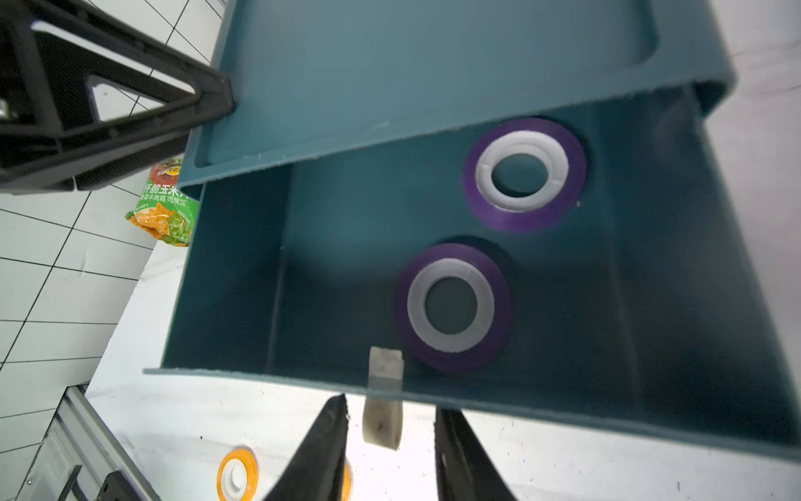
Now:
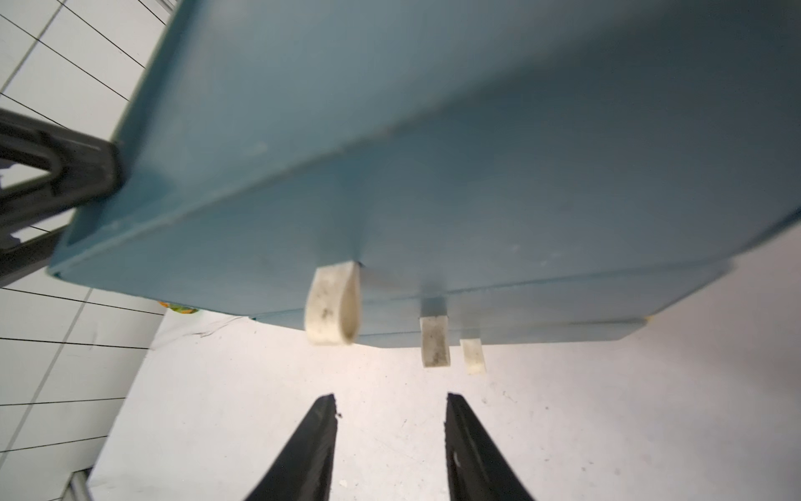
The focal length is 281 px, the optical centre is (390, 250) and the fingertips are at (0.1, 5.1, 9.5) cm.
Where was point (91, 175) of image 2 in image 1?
[218, 100]
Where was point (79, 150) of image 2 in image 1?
[210, 80]
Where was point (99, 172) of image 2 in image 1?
[223, 98]
